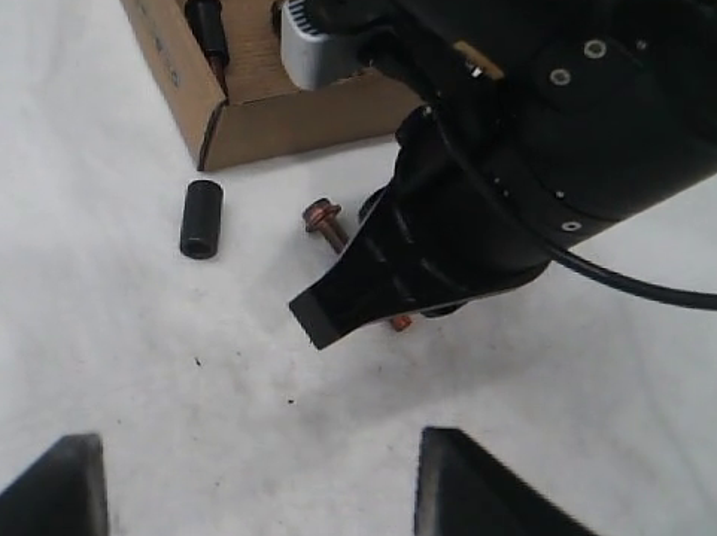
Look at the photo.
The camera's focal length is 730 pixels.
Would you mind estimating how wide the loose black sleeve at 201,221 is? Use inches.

0.7in.

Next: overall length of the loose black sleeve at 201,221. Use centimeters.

3.8cm.

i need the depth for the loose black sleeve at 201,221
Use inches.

13.1in.

